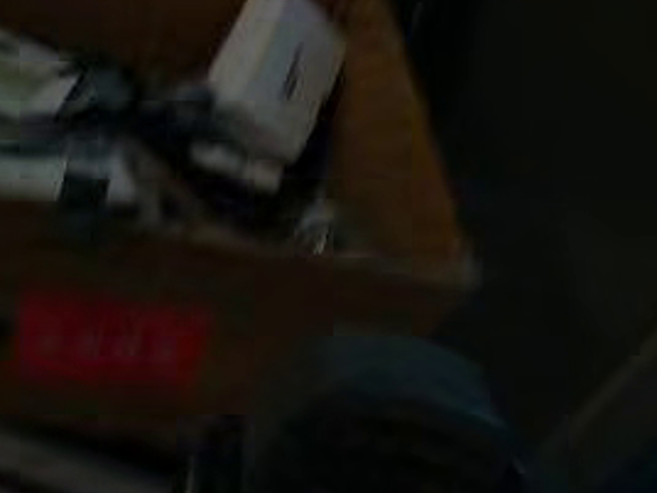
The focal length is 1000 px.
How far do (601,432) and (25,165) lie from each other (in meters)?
0.496

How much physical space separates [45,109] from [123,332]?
5.68 inches

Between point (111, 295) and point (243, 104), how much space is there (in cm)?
20.6

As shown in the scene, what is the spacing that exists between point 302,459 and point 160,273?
0.357m

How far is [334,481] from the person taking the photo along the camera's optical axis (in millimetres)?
86

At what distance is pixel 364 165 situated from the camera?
2.016 feet

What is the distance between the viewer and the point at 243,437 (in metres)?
0.090

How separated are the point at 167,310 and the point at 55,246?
0.208ft

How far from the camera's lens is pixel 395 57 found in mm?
606

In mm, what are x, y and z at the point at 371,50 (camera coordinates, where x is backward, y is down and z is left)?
(-639, -124, -26)

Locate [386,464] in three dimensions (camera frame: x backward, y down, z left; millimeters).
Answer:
(-86, 19, -5)

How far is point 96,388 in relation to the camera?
49.5 centimetres

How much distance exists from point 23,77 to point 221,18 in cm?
17.0

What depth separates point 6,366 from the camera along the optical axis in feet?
1.563

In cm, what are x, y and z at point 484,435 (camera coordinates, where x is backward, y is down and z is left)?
(-8.8, 1.7, -1.4)

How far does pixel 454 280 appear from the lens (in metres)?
0.468

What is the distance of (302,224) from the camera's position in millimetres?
563

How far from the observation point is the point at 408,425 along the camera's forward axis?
0.085 m
